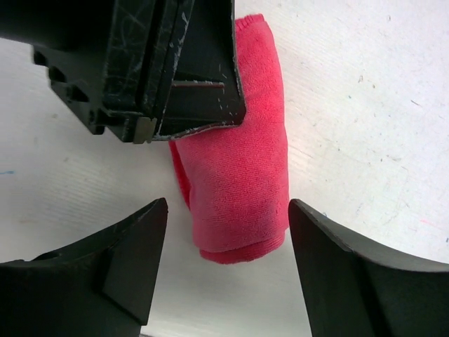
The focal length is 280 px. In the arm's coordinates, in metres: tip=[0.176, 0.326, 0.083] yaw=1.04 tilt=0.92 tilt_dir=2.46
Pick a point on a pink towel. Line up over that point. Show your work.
Pink towel: pixel (231, 170)
Spot straight below the gripper: (223, 204)
Error right in the image ≈ 0.004 m
Error up in the image ≈ 0.020 m
Image right, in the arm's axes = (cos(yaw), sin(yaw)) = (cos(1.04), sin(1.04)) = (0.506, 0.862)
Image up, in the arm's axes = (-sin(yaw), cos(yaw)) = (-0.862, 0.506)
Move = error right × image right + error up × image up = 0.004 × (0.506, 0.862) + 0.020 × (-0.862, 0.506) = (-0.015, 0.014) m
New position = tip + move = (0.176, 0.326) + (-0.015, 0.014) = (0.161, 0.340) m
Distance to move = √((-0.015)² + 0.014²) = 0.021 m
Lined up to begin with (within 0.02 m)? 0.021 ≥ 0.02, so no
